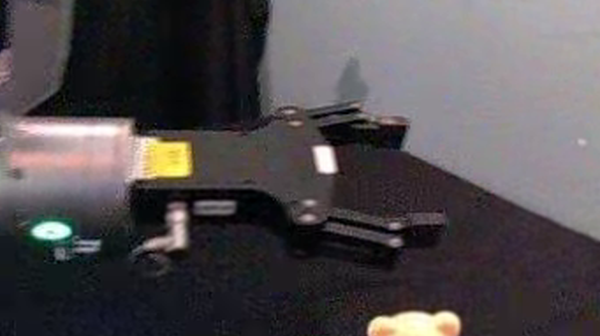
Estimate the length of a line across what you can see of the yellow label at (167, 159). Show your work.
Actual size ≈ 2.1 cm
Edge pixels: (145, 159), (190, 159)
Apparent size = 190 - 145 = 45 px
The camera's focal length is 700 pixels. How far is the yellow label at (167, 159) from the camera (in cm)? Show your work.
Depth = focal length · actual size / apparent size = 700 · 2.1 / 45 = 32.7 cm
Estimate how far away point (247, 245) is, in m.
0.560
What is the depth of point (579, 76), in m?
0.559
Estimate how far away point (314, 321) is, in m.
0.464
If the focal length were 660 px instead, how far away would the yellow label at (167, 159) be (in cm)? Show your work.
Depth = focal length · actual size / apparent size = 660 · 2.1 / 45 = 30.8 cm
